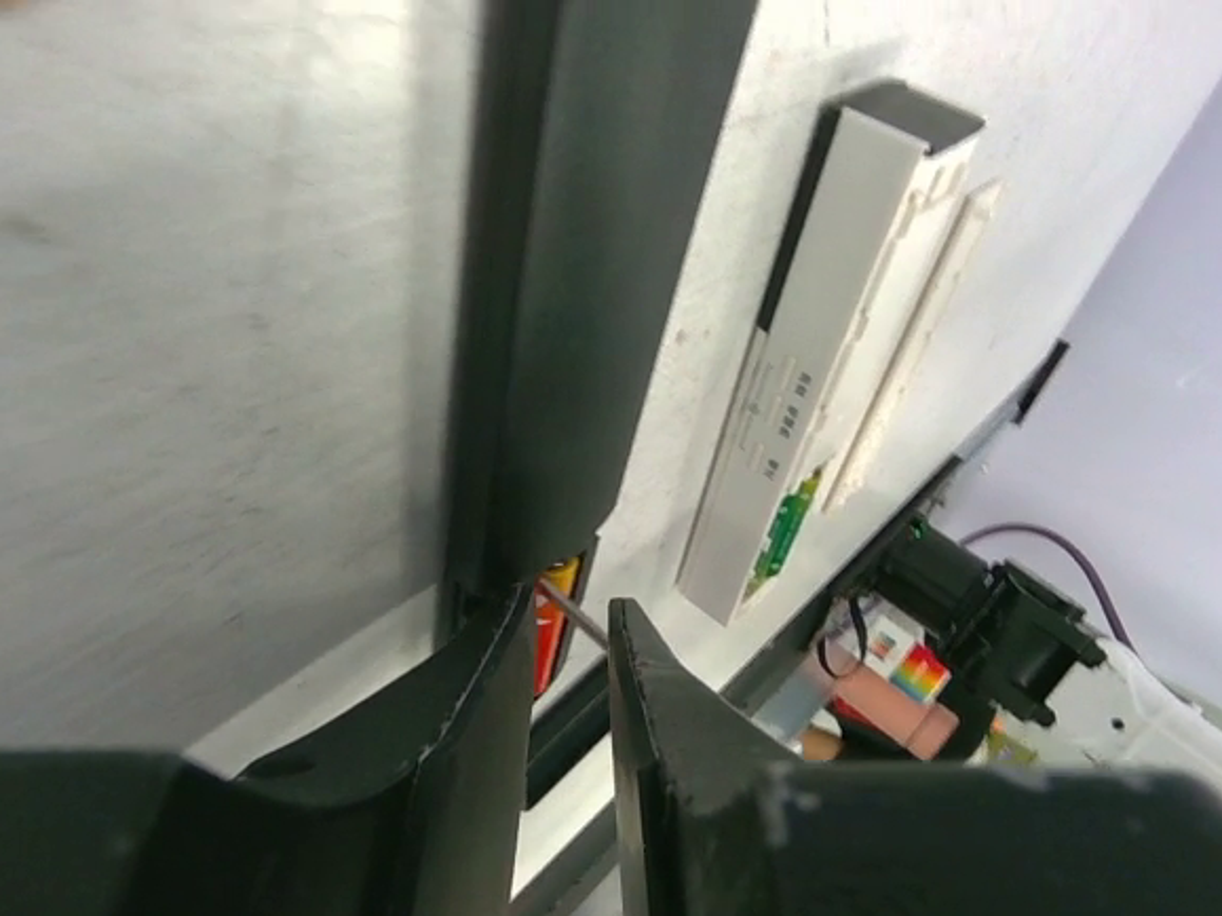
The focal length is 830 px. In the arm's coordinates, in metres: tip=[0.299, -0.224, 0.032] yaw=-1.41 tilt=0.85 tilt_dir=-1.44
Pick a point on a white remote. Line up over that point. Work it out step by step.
White remote: at (813, 357)
Where the gripper would land: (536, 585)
Gap right in the image ≈ 0.083 m
Gap up in the image ≈ 0.004 m
Image right, in the arm's axes = (cos(yaw), sin(yaw)) = (cos(-1.41), sin(-1.41)) = (0.160, -0.987)
Image up, in the arm's axes = (-sin(yaw), cos(yaw)) = (0.987, 0.160)
Move = gap right * image right + gap up * image up = 0.083 * (0.160, -0.987) + 0.004 * (0.987, 0.160) = (0.017, -0.081) m
New position = tip + move = (0.299, -0.224) + (0.017, -0.081) = (0.316, -0.305) m
Length of the move = sqrt(0.017^2 + (-0.081)^2) = 0.083 m
Already lined up (within 0.02 m)? 0.083 >= 0.02, so no
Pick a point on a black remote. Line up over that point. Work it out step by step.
Black remote: at (581, 256)
Where the gripper would land: (536, 585)
Gap right in the image ≈ 0.013 m
Gap up in the image ≈ 0.065 m
Image right, in the arm's axes = (cos(yaw), sin(yaw)) = (cos(-1.41), sin(-1.41)) = (0.160, -0.987)
Image up, in the arm's axes = (-sin(yaw), cos(yaw)) = (0.987, 0.160)
Move = gap right * image right + gap up * image up = 0.013 * (0.160, -0.987) + 0.065 * (0.987, 0.160) = (0.066, -0.002) m
New position = tip + move = (0.299, -0.224) + (0.066, -0.002) = (0.365, -0.226) m
Length of the move = sqrt(0.066^2 + (-0.002)^2) = 0.066 m
Already lined up (within 0.02 m)? 0.066 >= 0.02, so no
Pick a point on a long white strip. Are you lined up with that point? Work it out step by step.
Long white strip: at (917, 345)
Where the gripper would land: (536, 585)
Gap right in the image ≈ 0.209 m
Gap up in the image ≈ -0.081 m, after correcting for the viewing angle (in raw pixels, the point is above the landing spot)
Image right, in the arm's axes = (cos(yaw), sin(yaw)) = (cos(-1.41), sin(-1.41)) = (0.160, -0.987)
Image up, in the arm's axes = (-sin(yaw), cos(yaw)) = (0.987, 0.160)
Move = gap right * image right + gap up * image up = 0.209 * (0.160, -0.987) + (-0.081) * (0.987, 0.160) = (-0.047, -0.219) m
New position = tip + move = (0.299, -0.224) + (-0.047, -0.219) = (0.252, -0.443) m
Length of the move = sqrt((-0.047)^2 + (-0.219)^2) = 0.224 m
Lined up (within 0.02 m)? 0.224 >= 0.02, so no
